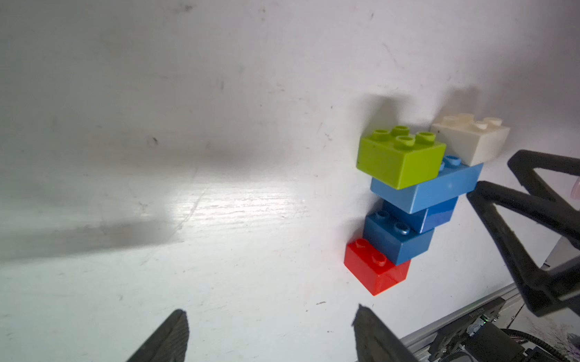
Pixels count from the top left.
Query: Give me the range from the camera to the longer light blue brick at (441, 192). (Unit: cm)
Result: The depth is 14.7cm.
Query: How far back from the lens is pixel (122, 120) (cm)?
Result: 8.2cm.
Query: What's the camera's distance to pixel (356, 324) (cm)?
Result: About 9.4cm from the camera.
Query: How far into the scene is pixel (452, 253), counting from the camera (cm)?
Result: Maybe 27.8cm.
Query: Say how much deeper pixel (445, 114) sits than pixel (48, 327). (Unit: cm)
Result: It's 7.4cm deeper.
